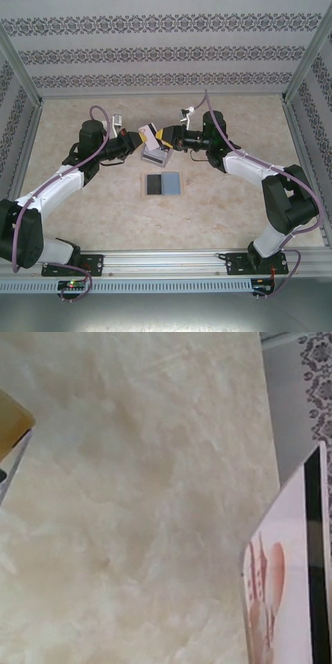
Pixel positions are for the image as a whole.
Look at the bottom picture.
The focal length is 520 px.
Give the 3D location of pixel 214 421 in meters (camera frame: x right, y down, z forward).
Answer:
(0.056, -0.086, 0.602)

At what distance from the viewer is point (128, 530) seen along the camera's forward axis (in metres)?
0.434

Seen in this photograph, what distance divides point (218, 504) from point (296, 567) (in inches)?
18.28

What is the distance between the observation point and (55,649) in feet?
1.134

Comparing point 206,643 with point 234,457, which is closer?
point 206,643

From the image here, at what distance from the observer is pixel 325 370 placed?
787 millimetres

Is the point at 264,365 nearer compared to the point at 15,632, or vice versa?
the point at 15,632

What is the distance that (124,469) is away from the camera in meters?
0.446

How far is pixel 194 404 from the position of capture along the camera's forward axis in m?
0.570

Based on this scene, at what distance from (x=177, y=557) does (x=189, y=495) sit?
0.231 ft

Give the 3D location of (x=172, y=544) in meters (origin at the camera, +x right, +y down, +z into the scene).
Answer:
(0.006, 0.043, 0.481)

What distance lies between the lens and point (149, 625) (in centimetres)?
42.9

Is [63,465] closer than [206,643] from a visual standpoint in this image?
Yes

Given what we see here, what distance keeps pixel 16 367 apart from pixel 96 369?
3.29 inches

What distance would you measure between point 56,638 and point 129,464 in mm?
163

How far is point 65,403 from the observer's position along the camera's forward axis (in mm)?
405

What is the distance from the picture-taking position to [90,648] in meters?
0.372
